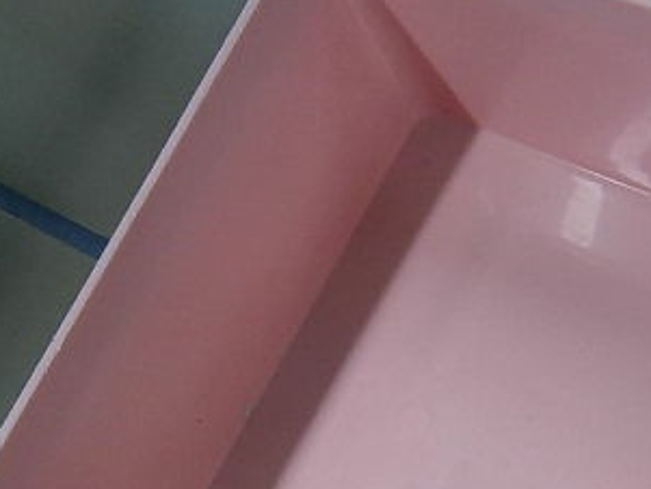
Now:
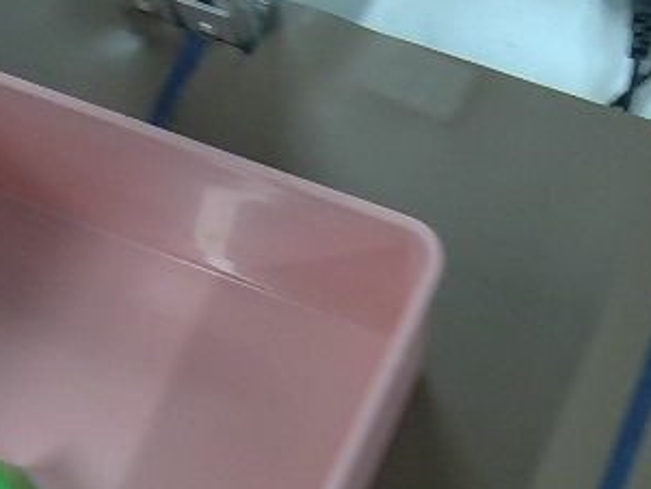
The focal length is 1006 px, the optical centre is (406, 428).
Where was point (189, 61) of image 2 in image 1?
out of view
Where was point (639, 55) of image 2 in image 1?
out of view
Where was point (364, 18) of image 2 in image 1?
out of view
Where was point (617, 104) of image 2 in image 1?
out of view
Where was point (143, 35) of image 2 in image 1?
out of view
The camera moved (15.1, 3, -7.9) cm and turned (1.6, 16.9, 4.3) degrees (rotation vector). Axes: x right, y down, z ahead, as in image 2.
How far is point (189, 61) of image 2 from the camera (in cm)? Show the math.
Match in image 1: out of view, so can't triangulate
Estimated depth ≈ 44.6 cm
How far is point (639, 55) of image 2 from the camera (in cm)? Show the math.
Match in image 1: out of view, so can't triangulate
Estimated depth ≈ 44.7 cm
